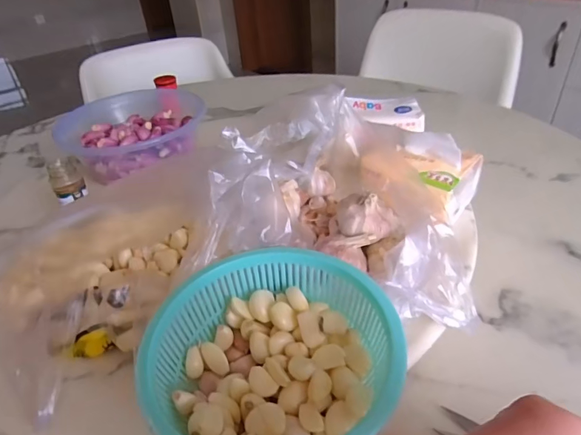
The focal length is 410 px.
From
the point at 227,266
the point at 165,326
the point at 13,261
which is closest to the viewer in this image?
the point at 165,326

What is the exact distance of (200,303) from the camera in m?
0.355

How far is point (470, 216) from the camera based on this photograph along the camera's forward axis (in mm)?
526

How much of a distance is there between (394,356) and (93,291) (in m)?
0.273

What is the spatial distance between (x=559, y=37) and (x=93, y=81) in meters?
1.524

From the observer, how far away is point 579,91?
55.12 inches

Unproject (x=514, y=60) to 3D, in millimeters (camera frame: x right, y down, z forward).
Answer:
(599, -419, 1101)

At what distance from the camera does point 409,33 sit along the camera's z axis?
4.037 ft

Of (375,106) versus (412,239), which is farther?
(375,106)

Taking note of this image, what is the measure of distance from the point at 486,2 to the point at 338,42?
0.829 metres

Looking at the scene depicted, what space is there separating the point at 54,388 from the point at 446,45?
4.053 ft

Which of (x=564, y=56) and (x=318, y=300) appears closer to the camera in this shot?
(x=318, y=300)

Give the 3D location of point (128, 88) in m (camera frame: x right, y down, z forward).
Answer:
(-0.503, -0.403, 1.281)

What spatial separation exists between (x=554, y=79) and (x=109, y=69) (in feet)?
4.952

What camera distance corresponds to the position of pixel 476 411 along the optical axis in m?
0.358

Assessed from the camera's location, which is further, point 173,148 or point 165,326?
point 173,148

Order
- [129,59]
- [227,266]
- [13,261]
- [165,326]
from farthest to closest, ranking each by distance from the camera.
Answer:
[129,59]
[13,261]
[227,266]
[165,326]

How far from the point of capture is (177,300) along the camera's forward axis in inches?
13.05

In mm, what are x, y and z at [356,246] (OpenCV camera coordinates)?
(68, 30, 424)

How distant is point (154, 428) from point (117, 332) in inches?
5.83

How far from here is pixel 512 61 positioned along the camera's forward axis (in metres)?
1.102

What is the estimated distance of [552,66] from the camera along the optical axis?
143.5 cm

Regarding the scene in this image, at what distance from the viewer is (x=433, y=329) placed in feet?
1.281
